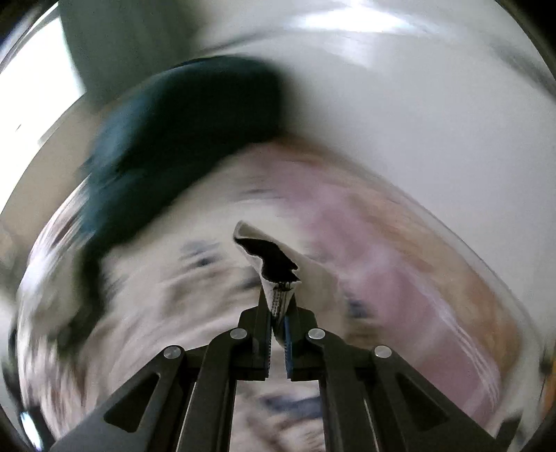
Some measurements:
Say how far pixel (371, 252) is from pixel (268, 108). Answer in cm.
Around 51.3 centimeters.
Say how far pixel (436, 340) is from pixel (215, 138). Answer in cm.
Around 65.4 centimeters.
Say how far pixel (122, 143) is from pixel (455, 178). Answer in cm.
Around 81.0 centimeters.
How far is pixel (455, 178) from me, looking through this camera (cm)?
Around 29.1 centimeters.
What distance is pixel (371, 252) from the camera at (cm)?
Around 32.8 centimeters.
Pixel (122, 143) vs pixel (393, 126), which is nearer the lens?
Pixel (393, 126).
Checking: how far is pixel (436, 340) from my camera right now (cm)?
Around 20.5 centimeters.
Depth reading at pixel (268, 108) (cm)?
Around 57.4 centimeters.
